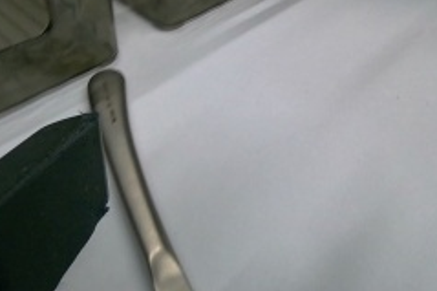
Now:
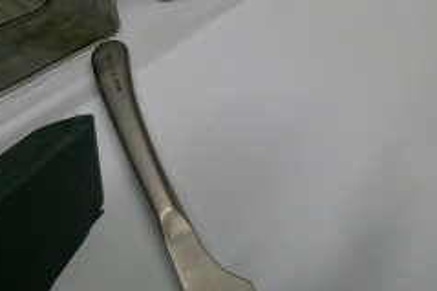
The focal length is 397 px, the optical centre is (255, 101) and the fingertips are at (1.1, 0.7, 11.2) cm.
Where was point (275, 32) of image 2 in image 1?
[272, 66]
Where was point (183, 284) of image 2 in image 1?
out of view
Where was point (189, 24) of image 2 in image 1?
[187, 55]
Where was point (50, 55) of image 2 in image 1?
[45, 82]
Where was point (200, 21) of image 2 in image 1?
[198, 52]
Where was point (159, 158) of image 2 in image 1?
[151, 194]
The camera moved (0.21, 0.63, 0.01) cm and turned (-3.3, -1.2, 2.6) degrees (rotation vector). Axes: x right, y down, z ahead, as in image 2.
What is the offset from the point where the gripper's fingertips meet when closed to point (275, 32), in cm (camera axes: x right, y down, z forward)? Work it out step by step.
In image 1: (272, 66)
Lens distortion: small, but the parallax is too slight for a reliable depth
Estimated depth ≈ 22.5 cm
Right of the camera = (x − centre x) × depth / focal length = (275 − 255) × 22.5 / 397 = 1.1 cm
Down from the camera = (y − centre y) × depth / focal length = (32 − 101) × 22.5 / 397 = -3.9 cm
Offset = (right, down, depth) − fingertips = (1.1, -3.9, 22.5) − (1.1, 0.7, 11.2) = (0.0, -4.6, 11.3) cm
Between the fingers? no
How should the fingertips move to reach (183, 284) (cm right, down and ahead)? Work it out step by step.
In image 1: out of view, so can't triangulate
Estimated depth ≈ 12.9 cm
Right of the camera = (x − centre x) × depth / focal length = (183 − 255) × 12.9 / 397 = -2.3 cm
Down from the camera = (y − centre y) × depth / focal length = (284 − 101) × 12.9 / 397 = 5.9 cm
Offset = (right, down, depth) − fingertips = (-2.3, 5.9, 12.9) − (1.1, 0.7, 11.2) = (-3.4, 5.2, 1.7) cm
Between the fingers? no
